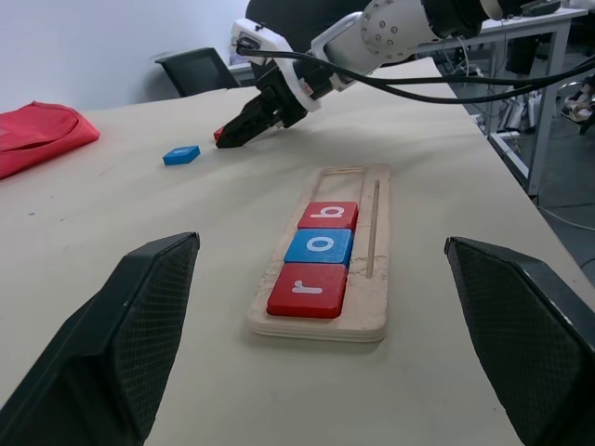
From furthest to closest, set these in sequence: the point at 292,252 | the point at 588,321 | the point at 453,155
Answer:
the point at 453,155, the point at 292,252, the point at 588,321

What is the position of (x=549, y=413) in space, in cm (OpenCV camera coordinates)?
(4.3, 3.3, 6.2)

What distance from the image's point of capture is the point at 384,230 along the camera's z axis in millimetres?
188

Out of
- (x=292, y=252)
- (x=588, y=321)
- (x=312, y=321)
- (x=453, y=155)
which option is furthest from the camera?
(x=453, y=155)

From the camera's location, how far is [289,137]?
0.37 meters

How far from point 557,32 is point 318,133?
1335 millimetres

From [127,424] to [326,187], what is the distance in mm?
204

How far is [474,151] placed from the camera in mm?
269

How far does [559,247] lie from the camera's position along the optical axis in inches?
6.48

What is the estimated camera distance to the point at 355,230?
0.634 feet

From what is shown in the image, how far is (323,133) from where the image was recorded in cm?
36.2

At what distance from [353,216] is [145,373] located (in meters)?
0.15

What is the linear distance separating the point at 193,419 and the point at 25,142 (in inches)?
18.12

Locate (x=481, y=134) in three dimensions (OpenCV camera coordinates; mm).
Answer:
(151, -74, 296)

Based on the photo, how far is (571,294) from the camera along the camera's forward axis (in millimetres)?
65

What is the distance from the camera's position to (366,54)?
31.7cm

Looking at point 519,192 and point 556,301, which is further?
point 519,192

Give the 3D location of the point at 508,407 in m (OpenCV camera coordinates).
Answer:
(0.043, 0.037, 0.073)

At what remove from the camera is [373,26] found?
29.7 centimetres

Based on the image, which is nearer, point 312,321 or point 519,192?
point 312,321

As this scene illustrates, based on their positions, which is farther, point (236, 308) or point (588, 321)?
point (236, 308)

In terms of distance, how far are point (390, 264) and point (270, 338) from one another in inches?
2.63

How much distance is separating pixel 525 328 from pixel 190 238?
3.09 inches
